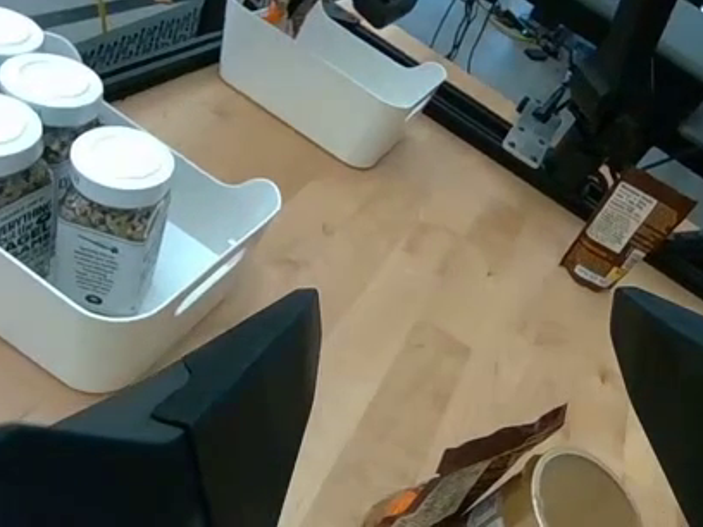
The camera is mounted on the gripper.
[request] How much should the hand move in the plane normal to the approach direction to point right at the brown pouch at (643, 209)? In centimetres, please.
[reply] The gripper should go 19.7 centimetres to the right and 10.3 centimetres down.
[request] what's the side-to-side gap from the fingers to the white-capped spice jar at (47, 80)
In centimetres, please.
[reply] Should be 18.7 centimetres to the left.
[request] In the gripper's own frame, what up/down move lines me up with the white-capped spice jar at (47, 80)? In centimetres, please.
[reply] It's 2.9 centimetres up.
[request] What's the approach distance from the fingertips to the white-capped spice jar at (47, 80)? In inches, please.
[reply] 7.1 inches more.
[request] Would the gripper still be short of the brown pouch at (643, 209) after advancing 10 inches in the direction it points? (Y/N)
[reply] Y
